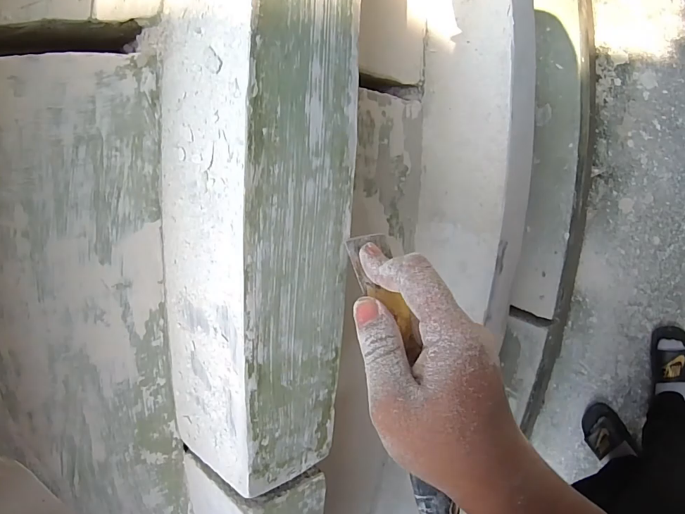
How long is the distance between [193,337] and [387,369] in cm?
11.6

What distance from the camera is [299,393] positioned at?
0.245m

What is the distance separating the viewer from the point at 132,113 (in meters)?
0.218

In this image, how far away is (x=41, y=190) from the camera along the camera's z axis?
187 mm

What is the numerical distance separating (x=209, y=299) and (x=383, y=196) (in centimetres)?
22.9

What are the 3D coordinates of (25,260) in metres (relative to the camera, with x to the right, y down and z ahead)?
(-0.167, -0.004, 0.186)

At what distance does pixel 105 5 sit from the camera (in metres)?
0.188

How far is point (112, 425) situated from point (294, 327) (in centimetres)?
14.4

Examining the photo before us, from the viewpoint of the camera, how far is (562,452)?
1046mm

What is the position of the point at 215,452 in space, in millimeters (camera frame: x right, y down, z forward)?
(-81, 125, 249)

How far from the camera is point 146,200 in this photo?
236mm

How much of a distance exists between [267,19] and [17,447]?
278mm

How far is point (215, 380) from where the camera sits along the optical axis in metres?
0.231

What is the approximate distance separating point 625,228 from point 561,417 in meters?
0.545

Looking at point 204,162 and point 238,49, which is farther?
point 204,162

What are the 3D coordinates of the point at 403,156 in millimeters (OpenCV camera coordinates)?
(61, -99, 417)

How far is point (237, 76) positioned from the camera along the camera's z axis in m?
0.179

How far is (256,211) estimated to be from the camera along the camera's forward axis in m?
0.195

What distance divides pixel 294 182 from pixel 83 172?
117mm
